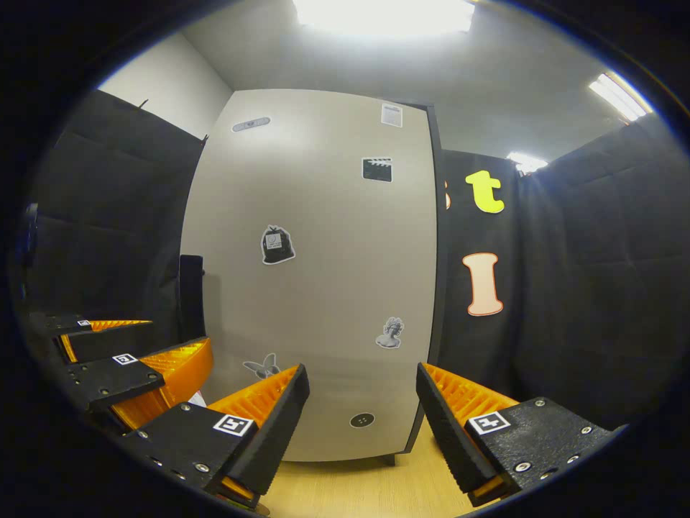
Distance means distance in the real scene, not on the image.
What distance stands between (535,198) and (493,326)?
71.5 centimetres

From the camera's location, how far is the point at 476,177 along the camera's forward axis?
0.932 metres

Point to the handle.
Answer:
[190,296]

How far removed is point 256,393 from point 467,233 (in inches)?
38.42

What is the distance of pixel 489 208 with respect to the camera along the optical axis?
0.883m

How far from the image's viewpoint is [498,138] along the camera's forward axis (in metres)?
0.982

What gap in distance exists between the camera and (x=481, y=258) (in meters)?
0.823

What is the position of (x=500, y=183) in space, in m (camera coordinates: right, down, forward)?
(0.773, -0.439, 0.904)

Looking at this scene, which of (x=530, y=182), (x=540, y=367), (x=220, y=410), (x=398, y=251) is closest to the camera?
(x=220, y=410)

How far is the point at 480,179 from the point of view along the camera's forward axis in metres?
0.927

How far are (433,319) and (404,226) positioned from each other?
0.153m

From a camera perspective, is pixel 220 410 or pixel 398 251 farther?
pixel 398 251

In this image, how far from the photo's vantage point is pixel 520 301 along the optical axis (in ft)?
2.442

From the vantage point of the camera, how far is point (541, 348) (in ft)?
1.864

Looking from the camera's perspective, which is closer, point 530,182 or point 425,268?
point 425,268

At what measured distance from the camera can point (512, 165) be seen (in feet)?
3.032

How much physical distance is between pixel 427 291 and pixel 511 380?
2.794ft

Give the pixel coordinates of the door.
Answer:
(324, 273)

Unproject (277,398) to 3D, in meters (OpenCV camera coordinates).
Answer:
(-0.037, 0.082, 0.095)

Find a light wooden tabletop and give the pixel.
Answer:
(360, 489)
